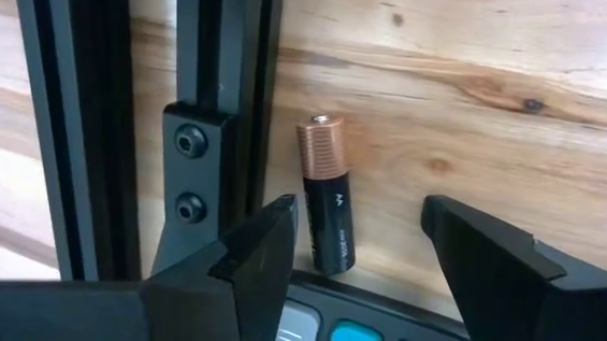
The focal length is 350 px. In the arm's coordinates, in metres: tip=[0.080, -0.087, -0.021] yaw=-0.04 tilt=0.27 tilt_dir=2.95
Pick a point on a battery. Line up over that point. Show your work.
Battery: pixel (326, 190)
Going straight down, the gripper lands at: (371, 210)
Offset right in the image ≈ -0.012 m
Offset up in the image ≈ 0.010 m
Image right, in the arm's axes = (cos(yaw), sin(yaw)) = (cos(-0.04), sin(-0.04)) = (0.999, -0.040)
Image up, in the arm's axes = (-sin(yaw), cos(yaw)) = (0.040, 0.999)
Move = offset right × image right + offset up × image up = -0.012 × (0.999, -0.040) + 0.010 × (0.040, 0.999) = (-0.012, 0.010) m
Target = tip + move = (0.080, -0.087) + (-0.012, 0.010) = (0.068, -0.077) m
Distance to move = √((-0.012)² + 0.010²) = 0.016 m
Lined up already (within 0.02 m)? 0.016 < 0.02, so yes
